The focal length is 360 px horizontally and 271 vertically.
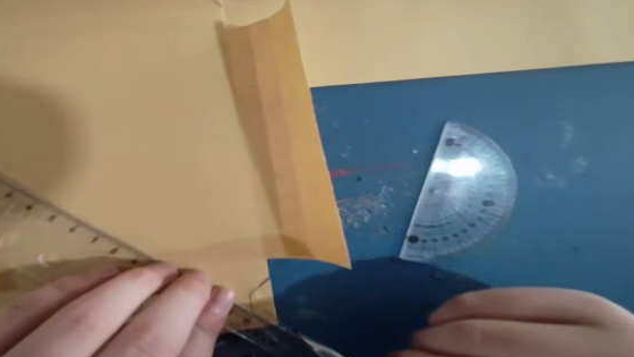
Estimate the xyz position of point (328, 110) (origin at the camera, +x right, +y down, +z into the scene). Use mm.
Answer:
(5, -41, 164)

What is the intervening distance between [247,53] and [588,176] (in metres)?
0.191

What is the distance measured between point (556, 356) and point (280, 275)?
0.313 feet

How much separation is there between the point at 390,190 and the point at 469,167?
4.2cm

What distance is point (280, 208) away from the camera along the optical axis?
0.155m

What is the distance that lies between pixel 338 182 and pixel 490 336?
8.7cm

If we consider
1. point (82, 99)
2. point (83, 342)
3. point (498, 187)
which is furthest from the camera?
point (498, 187)

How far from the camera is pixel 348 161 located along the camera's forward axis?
0.553ft

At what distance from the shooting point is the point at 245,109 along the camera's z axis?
0.489ft

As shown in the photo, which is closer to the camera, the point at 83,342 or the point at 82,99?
the point at 83,342

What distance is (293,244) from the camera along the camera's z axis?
0.157 m

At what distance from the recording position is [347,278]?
0.571ft

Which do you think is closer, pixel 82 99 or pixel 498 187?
pixel 82 99

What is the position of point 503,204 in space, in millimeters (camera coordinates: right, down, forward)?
(88, 16, 194)

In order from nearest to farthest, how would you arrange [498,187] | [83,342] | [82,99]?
[83,342]
[82,99]
[498,187]

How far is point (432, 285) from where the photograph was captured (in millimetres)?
189

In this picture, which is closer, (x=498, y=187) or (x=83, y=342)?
(x=83, y=342)

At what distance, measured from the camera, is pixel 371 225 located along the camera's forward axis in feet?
0.576

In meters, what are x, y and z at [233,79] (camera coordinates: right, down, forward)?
(-0.036, -0.056, 0.147)

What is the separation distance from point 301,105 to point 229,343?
139mm

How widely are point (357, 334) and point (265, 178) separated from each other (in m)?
0.108

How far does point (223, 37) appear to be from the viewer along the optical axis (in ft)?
0.473

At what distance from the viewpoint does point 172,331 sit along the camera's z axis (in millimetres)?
109
